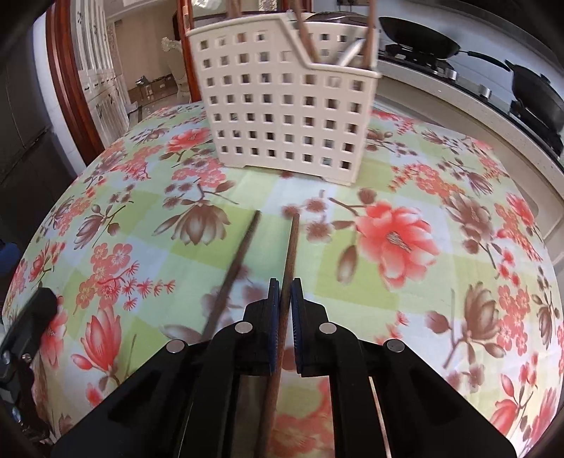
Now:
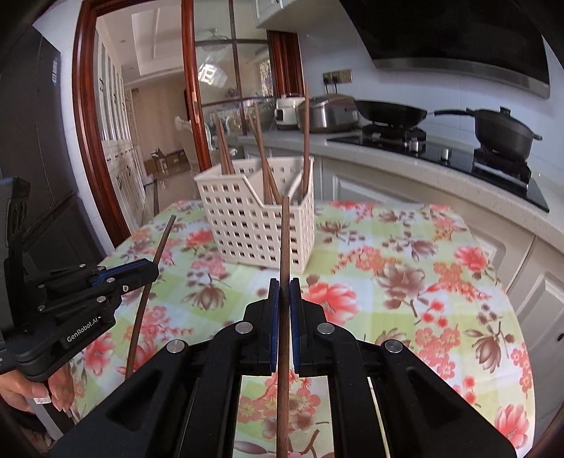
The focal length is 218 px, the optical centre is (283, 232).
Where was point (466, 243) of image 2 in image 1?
[513, 191]
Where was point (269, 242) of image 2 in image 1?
[308, 128]
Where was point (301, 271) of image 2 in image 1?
[350, 182]
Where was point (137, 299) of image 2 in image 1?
[95, 236]
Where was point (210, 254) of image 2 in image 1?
[202, 158]
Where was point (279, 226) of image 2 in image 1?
[331, 101]
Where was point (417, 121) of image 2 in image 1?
[448, 54]
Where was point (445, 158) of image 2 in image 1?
[485, 95]
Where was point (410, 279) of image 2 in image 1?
[479, 217]
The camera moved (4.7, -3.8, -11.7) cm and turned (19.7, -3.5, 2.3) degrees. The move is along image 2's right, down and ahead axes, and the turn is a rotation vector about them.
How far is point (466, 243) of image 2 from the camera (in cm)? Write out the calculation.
In image 1: (513, 191)
Lens distortion: too large to triangulate
Depth by eye ≈ 31.2 cm
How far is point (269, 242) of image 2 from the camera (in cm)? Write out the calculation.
In image 1: (308, 128)
Lens distortion: too large to triangulate
Depth by eye ≈ 29.5 cm
